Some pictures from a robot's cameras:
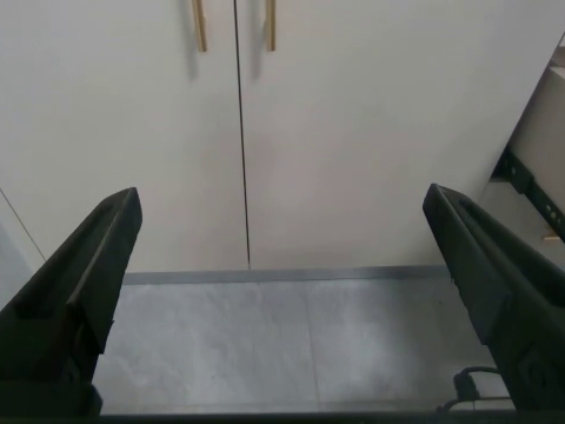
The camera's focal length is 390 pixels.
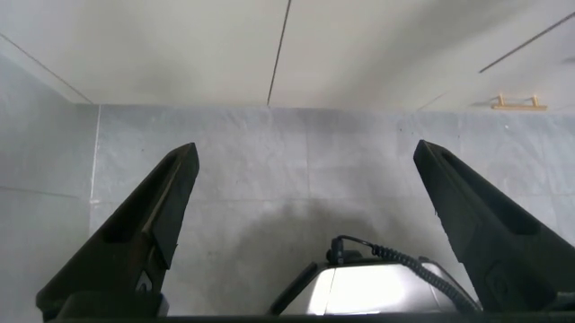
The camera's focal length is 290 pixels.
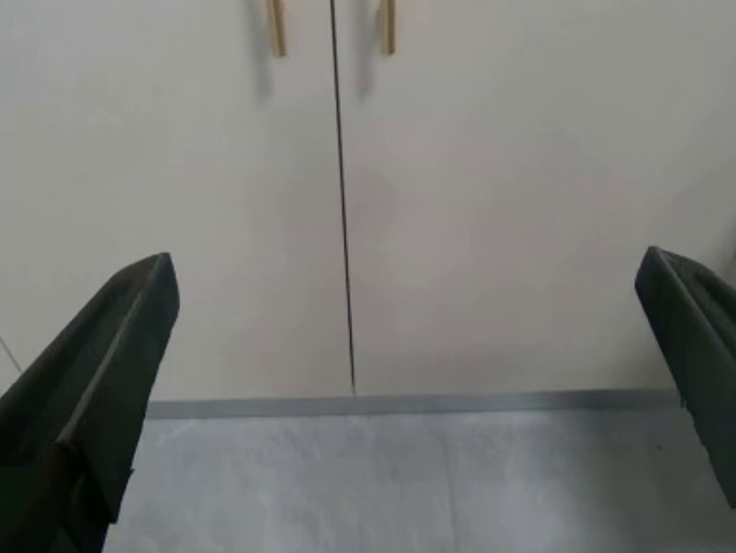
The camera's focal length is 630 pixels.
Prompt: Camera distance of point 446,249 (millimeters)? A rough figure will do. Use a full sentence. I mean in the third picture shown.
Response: The picture puts point 446,249 at a depth of 605 mm.

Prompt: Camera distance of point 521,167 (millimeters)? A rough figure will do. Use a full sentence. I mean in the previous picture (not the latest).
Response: The depth of point 521,167 is 917 mm.

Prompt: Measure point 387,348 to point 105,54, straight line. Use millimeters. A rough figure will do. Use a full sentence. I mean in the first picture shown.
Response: In the real scene, point 387,348 and point 105,54 are separated by 698 mm, point to point.

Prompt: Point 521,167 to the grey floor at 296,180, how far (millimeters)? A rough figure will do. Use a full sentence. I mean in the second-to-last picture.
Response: distance from point 521,167 to the grey floor at 296,180 is roughly 728 mm

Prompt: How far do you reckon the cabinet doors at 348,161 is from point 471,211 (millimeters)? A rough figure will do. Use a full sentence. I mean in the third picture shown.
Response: The distance of the cabinet doors at 348,161 from point 471,211 is about 125 mm.

